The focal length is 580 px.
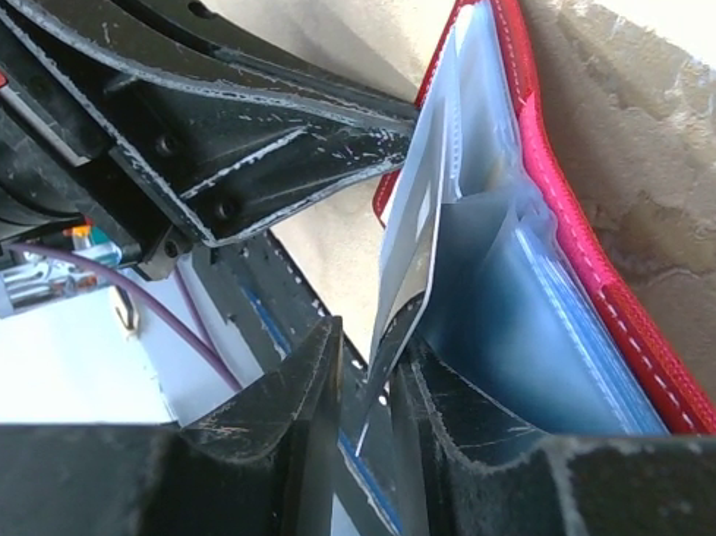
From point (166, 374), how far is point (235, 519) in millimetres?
745

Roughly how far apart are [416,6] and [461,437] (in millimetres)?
141

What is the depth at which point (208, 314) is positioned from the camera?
47.0 centimetres

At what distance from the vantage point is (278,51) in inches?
6.98

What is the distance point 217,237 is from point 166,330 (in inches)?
19.63

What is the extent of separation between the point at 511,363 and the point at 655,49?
0.072 metres

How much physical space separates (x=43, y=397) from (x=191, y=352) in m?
2.331

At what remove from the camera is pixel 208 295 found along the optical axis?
450 millimetres

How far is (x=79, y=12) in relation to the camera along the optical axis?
0.499ft

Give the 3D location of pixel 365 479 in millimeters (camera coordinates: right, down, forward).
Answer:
(4, 110, 301)

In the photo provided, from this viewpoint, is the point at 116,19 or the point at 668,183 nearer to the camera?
the point at 668,183

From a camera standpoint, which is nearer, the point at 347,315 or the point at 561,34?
the point at 561,34

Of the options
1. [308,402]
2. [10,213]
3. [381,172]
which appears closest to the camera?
[308,402]

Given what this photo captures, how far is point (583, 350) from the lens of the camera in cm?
10.0

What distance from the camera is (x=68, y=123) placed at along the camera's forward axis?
16.2 centimetres

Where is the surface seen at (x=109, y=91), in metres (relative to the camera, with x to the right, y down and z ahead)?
(-0.073, -0.052, 0.167)

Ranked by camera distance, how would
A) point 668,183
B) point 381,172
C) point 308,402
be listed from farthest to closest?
point 381,172 → point 668,183 → point 308,402

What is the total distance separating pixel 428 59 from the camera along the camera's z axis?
6.90 inches

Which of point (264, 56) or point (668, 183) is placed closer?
point (668, 183)

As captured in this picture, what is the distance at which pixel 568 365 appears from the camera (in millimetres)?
102

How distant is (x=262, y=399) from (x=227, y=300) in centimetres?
33.1

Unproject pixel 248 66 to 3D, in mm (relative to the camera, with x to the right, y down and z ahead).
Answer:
(-33, -61, 173)

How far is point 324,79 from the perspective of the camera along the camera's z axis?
0.173 meters
